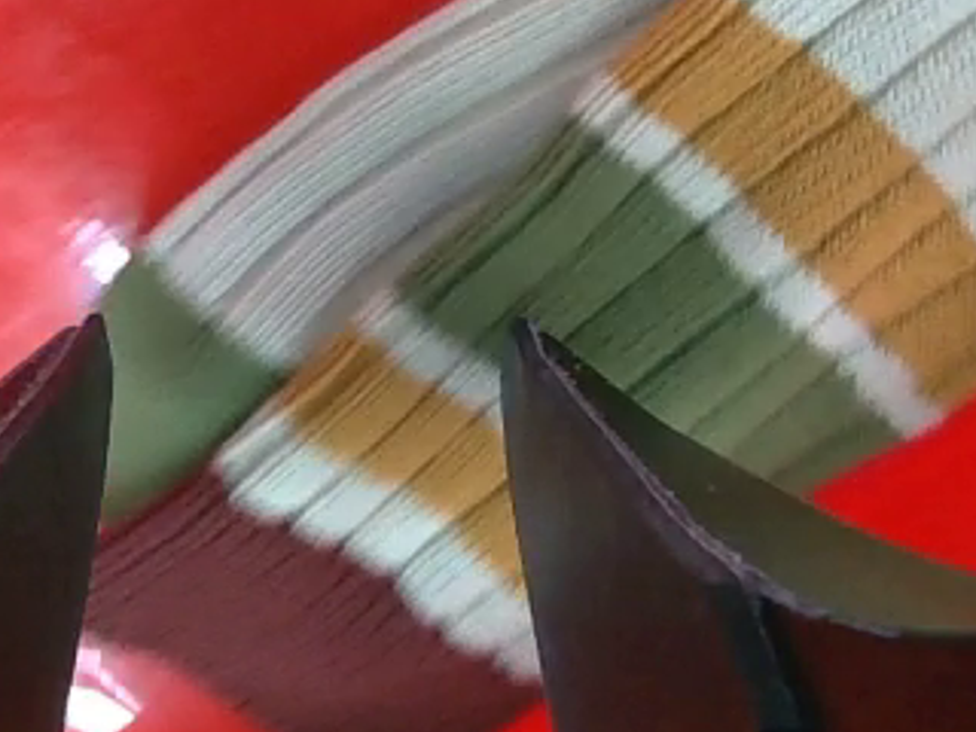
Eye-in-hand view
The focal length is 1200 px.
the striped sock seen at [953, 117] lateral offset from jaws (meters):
right: 0.075
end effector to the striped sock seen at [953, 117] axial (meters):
0.013
